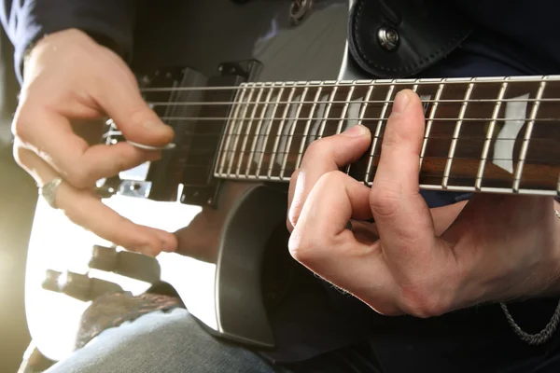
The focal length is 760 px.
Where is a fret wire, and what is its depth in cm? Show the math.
Location: (527, 138)
Endpoints: (513, 191), (543, 81)
Size in the image = √((543 - 513)² + (191 - 81)²) = 114 px
Physical size ≈ 5.3 cm
Distance from the camera = focal length · physical size / size in the image = 760 · 5.3 / 114 = 35.3 cm
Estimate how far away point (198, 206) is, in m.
0.494
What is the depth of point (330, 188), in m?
0.379
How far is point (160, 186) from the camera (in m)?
0.519
